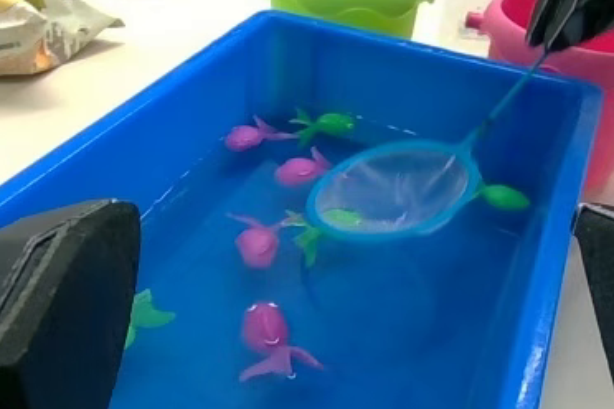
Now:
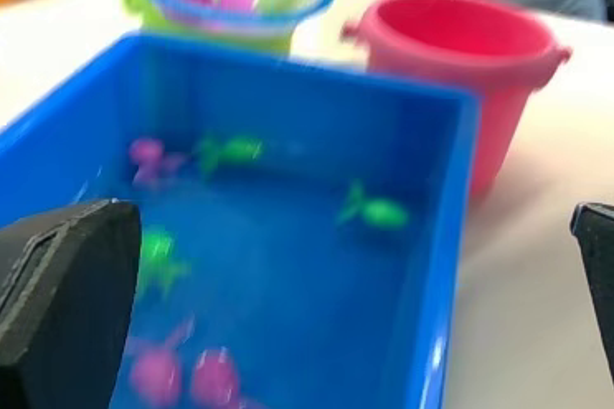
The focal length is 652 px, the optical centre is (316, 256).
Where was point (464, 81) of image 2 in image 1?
[588, 73]
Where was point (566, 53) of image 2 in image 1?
out of view
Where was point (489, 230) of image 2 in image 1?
hidden
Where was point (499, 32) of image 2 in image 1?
out of view
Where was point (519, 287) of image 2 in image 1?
out of view
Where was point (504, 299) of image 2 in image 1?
out of view
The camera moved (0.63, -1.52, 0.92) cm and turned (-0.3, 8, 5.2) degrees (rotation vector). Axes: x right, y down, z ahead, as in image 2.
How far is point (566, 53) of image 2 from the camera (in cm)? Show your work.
In image 1: out of view, so can't triangulate
Depth ~ 36.6 cm
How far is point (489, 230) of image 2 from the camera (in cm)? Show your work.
In image 1: hidden, so can't triangulate
Depth ~ 35.9 cm
